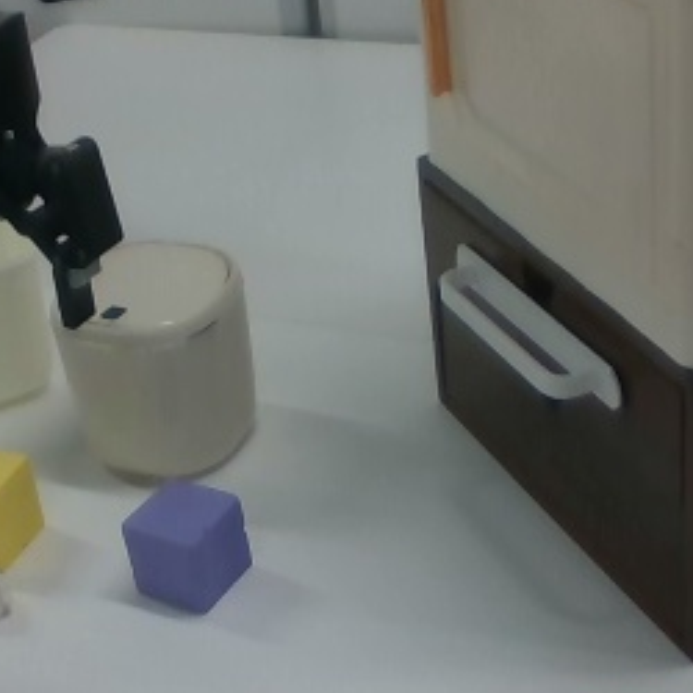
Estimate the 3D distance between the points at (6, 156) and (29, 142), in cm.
1.3
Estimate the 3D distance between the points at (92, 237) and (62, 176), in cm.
3.6
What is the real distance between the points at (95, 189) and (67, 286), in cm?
5.8
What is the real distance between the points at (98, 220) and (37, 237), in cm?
3.3
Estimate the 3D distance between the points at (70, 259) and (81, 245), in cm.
1.7
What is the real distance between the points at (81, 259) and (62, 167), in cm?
5.1
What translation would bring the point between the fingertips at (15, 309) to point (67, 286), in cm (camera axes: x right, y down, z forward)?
3.4, -0.9, -4.4
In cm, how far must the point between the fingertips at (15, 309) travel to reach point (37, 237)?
6.9
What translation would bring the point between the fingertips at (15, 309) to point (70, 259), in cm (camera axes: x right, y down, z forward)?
3.7, -2.3, -5.7
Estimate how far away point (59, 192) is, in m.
0.85
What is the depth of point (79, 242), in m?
0.86
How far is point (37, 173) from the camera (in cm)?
87.4
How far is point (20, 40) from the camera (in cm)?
84.1
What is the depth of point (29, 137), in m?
0.86
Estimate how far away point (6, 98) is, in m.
0.84
